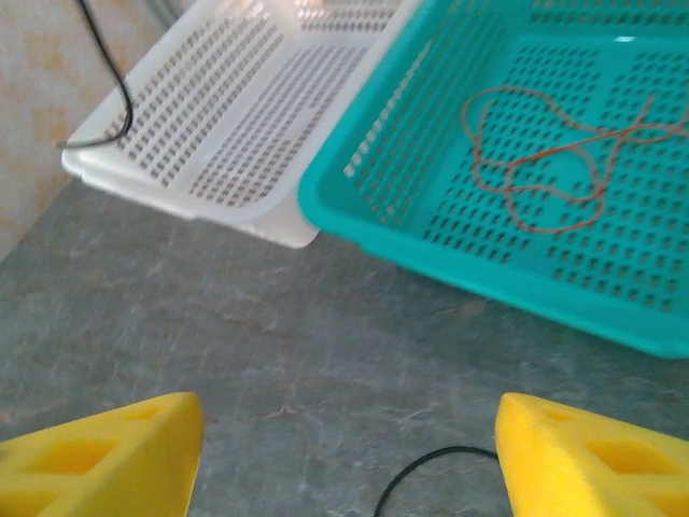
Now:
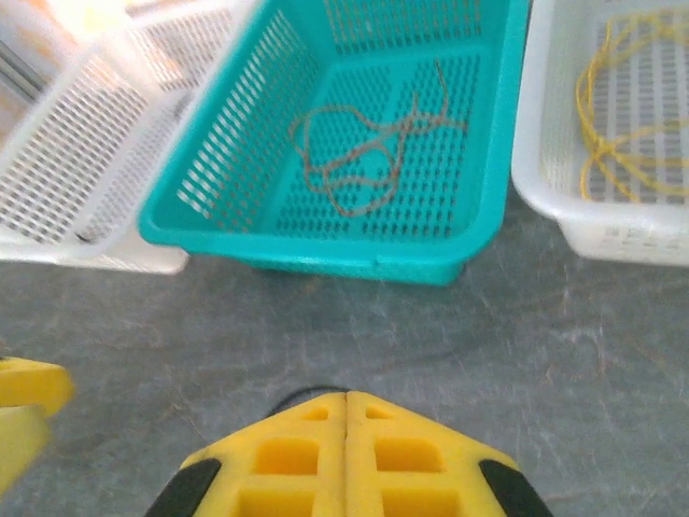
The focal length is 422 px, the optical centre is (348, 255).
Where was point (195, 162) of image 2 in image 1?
[369, 130]
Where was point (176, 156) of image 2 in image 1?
[349, 120]
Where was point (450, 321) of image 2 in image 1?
[667, 408]
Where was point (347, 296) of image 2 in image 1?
[518, 334]
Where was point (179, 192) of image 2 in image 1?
[347, 166]
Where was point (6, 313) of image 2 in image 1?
[110, 245]
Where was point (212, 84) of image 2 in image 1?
[399, 36]
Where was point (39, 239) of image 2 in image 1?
[154, 175]
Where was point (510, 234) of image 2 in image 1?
out of view
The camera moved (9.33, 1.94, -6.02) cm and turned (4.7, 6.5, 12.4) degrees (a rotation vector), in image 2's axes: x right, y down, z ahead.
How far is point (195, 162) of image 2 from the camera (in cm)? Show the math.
Match in image 1: (369, 130)
Lens distortion: small
With the camera's turn undone = (369, 130) rotated by (-4.7, -6.5, -12.4) degrees = (298, 170)
Shift in x = 298 - 195 = 103 px
Pixels from centre = 298 - 348 = -50 px
Depth = (focal length * move right - pixels from centre * move ahead) / shift = (422 * 9.33 - (-50) * (-6.02)) / 103 = (3937.26 - 301) / 103 = 3636.26 / 103 = 35.3 cm
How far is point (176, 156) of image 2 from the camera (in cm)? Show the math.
Match in image 1: (349, 120)
Lens distortion: small
With the camera's turn undone = (349, 120) rotated by (-4.7, -6.5, -12.4) degrees = (277, 164)
Shift in x = 277 - 176 = 101 px
Pixels from centre = 277 - 348 = -71 px
Depth = (focal length * move right - pixels from centre * move ahead) / shift = (422 * 9.33 - (-71) * (-6.02)) / 101 = (3937.26 - 427.42) / 101 = 3509.84 / 101 = 34.8 cm
